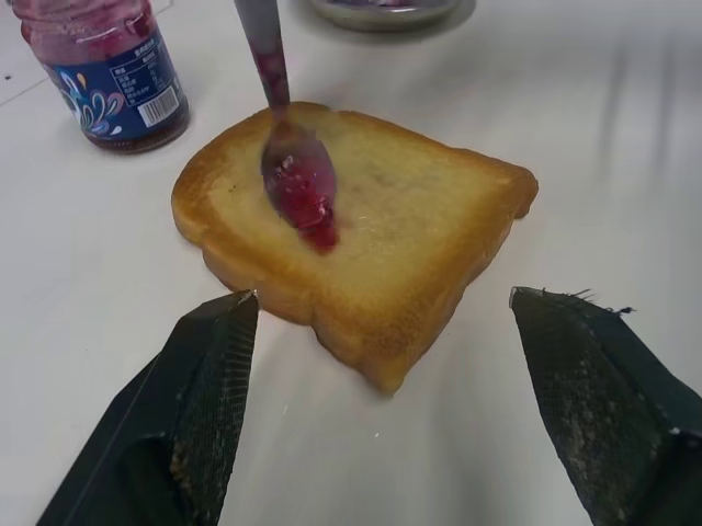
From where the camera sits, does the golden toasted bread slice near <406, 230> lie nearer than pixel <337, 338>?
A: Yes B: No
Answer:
B
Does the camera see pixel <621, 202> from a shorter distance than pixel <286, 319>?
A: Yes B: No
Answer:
B
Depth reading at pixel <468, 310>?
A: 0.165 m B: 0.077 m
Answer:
A
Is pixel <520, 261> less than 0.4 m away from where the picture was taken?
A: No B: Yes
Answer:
B
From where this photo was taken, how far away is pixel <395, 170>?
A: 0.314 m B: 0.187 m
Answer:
B
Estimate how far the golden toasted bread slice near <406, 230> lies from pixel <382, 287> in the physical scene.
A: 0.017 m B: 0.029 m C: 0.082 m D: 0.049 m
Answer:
B
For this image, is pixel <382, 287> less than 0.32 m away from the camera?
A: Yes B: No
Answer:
A
